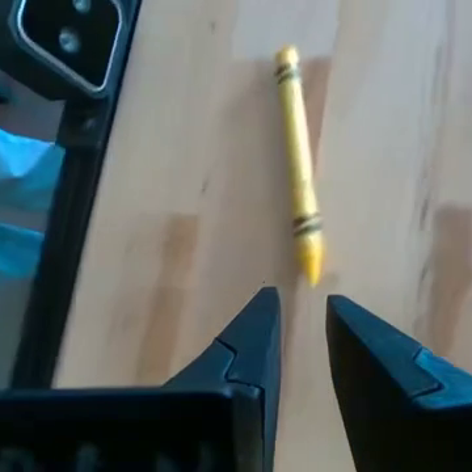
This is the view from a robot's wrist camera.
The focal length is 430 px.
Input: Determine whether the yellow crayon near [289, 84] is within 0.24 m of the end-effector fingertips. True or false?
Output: True.
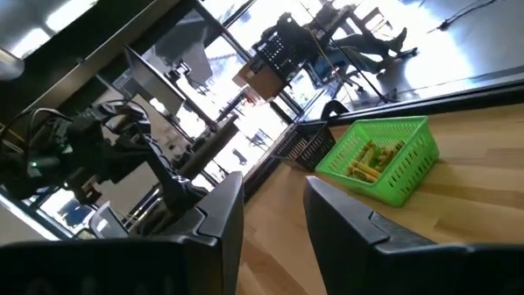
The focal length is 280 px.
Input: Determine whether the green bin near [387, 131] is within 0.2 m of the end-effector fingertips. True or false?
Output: False.
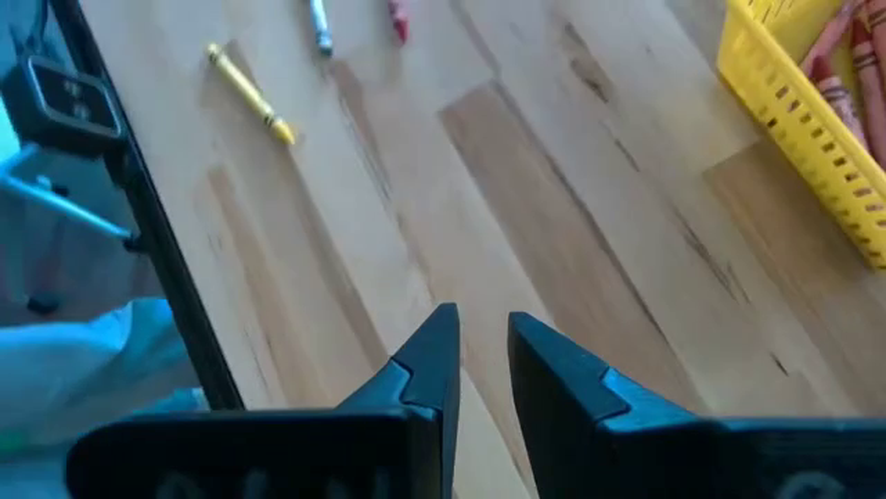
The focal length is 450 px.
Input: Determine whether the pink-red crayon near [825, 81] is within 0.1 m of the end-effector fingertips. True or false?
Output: False.
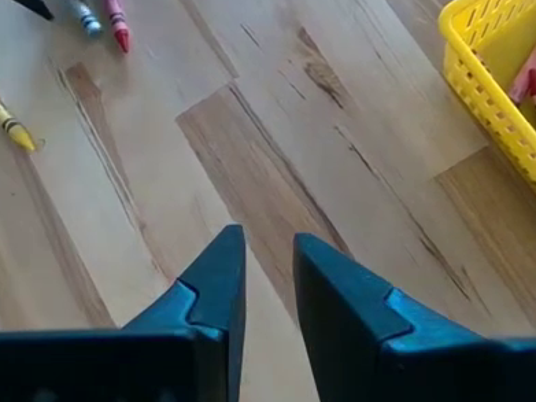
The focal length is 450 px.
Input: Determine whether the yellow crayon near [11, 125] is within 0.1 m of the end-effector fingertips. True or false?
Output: False.
